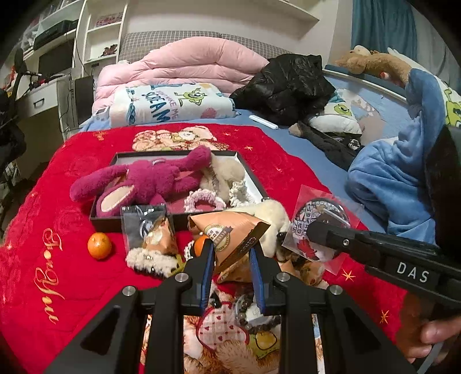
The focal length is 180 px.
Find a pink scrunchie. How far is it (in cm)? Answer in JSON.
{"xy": [204, 199], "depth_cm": 31.0}
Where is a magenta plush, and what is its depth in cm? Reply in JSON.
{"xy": [149, 178], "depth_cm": 26.5}
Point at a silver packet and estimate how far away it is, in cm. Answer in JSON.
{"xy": [141, 224], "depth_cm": 22.0}
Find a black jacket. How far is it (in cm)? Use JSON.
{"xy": [288, 84], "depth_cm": 78.9}
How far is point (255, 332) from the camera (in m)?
0.159
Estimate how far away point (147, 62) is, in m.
0.760
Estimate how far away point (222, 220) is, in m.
0.113
